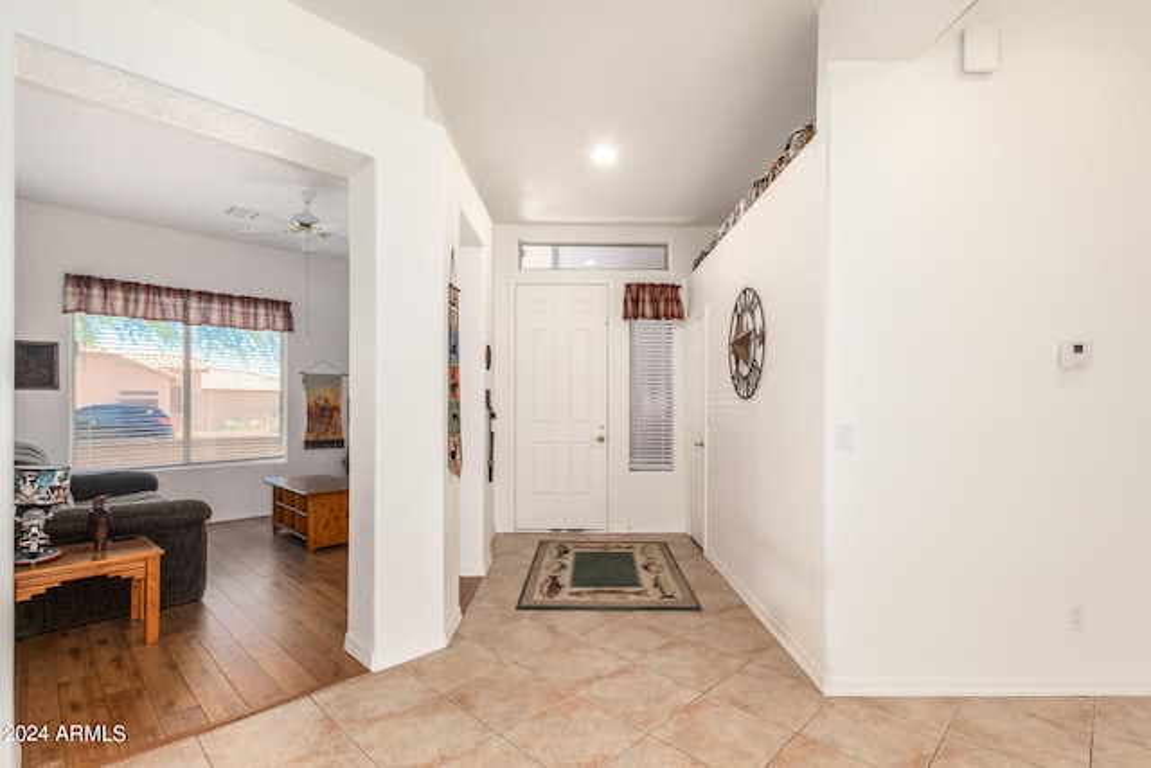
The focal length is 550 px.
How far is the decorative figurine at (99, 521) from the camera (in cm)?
287.0
